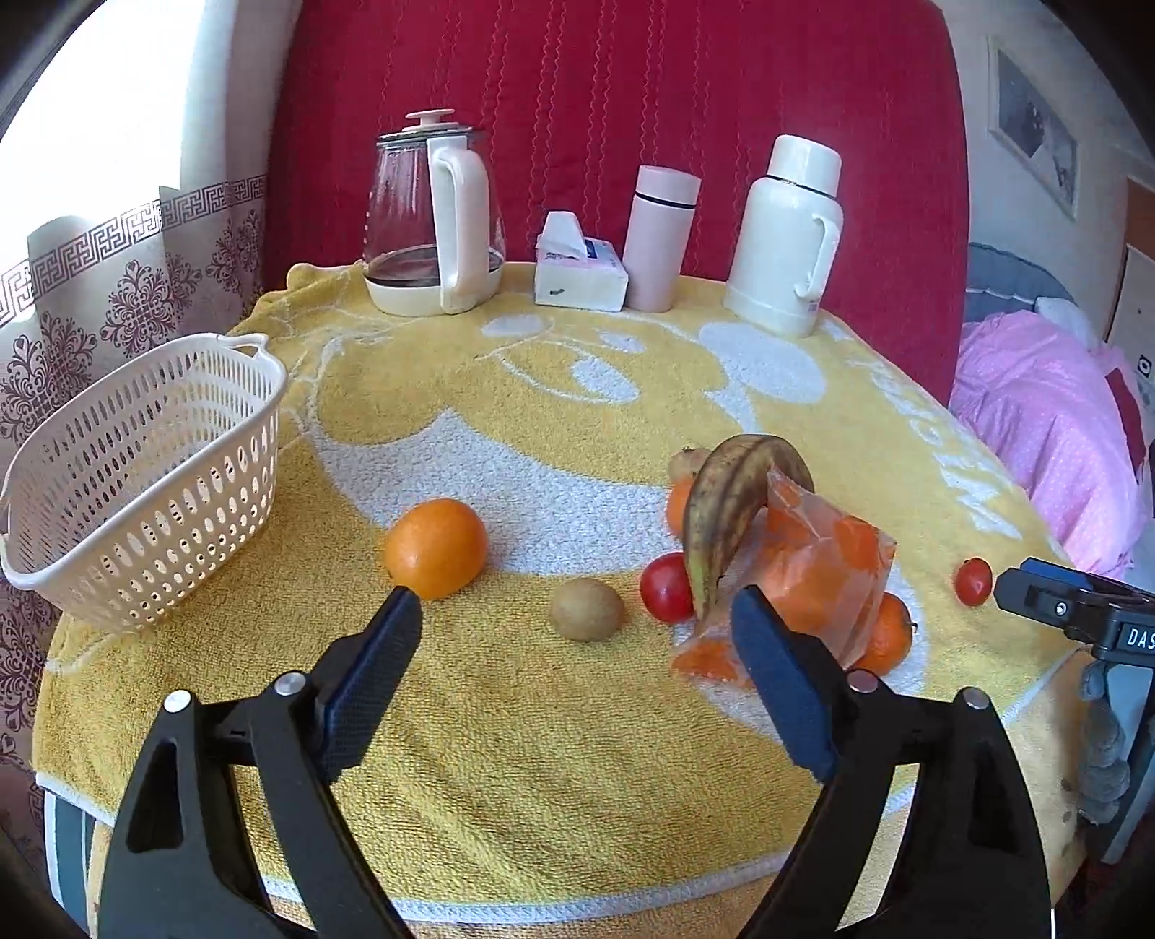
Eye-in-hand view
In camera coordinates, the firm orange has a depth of 16.1 cm.
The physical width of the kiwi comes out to 3.0 cm.
